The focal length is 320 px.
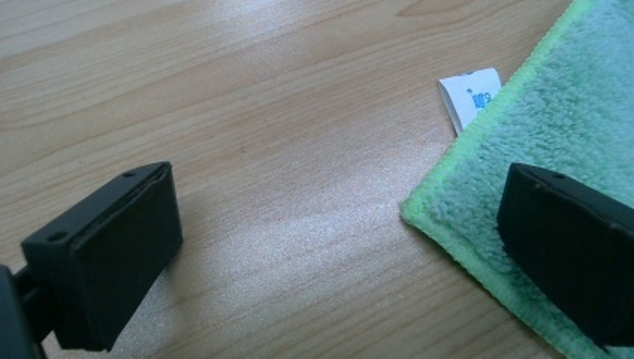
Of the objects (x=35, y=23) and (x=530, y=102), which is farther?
(x=35, y=23)

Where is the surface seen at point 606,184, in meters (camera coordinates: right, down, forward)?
(0.082, 0.002, 0.091)

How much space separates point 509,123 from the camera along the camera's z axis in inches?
3.82

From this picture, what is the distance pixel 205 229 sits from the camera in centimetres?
9.5

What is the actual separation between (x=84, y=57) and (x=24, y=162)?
0.044m

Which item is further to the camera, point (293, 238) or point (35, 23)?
point (35, 23)

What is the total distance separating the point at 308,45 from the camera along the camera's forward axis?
0.405 feet

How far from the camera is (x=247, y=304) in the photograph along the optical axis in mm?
87

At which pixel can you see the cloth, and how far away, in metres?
(568, 112), 0.099 metres

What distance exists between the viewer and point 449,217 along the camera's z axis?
86mm

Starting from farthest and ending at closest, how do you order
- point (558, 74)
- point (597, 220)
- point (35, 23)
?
1. point (35, 23)
2. point (558, 74)
3. point (597, 220)

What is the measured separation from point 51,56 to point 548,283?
17.2 centimetres

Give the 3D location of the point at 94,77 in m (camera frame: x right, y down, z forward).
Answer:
(-0.080, -0.037, 0.116)

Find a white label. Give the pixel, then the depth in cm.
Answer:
(471, 96), 11.5 cm

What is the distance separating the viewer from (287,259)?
92 mm

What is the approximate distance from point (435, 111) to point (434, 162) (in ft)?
0.072

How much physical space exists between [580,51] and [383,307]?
0.105m

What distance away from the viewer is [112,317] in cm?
6.1

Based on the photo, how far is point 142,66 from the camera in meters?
0.118
